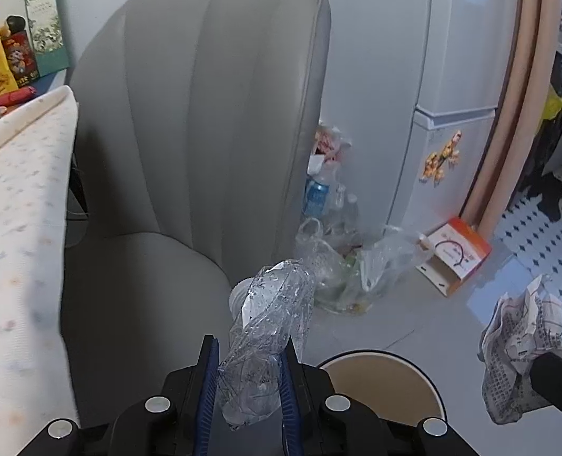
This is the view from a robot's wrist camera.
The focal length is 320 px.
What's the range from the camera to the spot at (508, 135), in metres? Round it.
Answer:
0.88 metres
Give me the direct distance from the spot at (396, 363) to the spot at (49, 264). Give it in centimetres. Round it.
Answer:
47 centimetres
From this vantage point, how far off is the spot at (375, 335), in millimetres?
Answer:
915 millimetres
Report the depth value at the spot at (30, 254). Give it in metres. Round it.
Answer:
0.16 metres
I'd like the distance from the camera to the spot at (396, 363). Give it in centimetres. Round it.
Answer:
44 centimetres
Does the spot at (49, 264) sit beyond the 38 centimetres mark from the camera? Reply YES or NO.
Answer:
NO
